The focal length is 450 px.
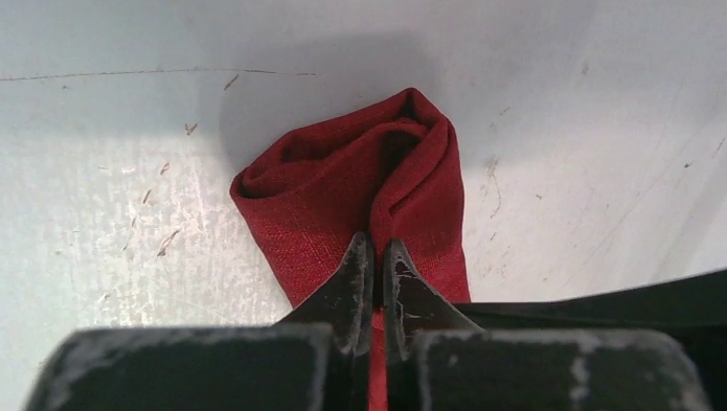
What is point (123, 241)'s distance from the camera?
15.2cm

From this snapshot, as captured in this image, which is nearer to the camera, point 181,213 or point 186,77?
point 186,77

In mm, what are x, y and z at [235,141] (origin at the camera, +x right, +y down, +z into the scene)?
(-43, -22, 153)

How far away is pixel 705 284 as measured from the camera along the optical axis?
0.440ft

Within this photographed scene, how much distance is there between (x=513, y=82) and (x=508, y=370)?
19.3cm

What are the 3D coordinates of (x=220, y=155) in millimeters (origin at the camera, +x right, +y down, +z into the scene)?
(-48, -17, 153)

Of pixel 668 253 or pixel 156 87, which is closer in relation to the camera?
pixel 156 87

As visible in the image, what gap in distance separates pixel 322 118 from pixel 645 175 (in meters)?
0.28

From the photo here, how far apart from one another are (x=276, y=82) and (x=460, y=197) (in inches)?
3.17

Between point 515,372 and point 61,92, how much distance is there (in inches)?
5.30

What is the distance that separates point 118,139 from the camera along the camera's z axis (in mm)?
135

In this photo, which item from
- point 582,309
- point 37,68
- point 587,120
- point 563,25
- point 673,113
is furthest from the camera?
point 673,113

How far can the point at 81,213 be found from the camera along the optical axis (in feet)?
0.46

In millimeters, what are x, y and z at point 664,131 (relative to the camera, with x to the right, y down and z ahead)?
(212, -52, 302)

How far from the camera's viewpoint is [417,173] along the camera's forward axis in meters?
0.15

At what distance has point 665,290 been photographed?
14.2 centimetres

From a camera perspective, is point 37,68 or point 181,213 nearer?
point 37,68

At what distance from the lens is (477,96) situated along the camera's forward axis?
19.7 centimetres

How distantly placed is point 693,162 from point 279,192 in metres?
0.37

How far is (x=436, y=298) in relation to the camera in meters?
0.09

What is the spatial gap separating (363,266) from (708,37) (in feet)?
0.97

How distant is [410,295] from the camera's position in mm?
92

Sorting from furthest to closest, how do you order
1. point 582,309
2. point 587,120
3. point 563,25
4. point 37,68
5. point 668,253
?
point 668,253 > point 587,120 > point 563,25 > point 582,309 > point 37,68
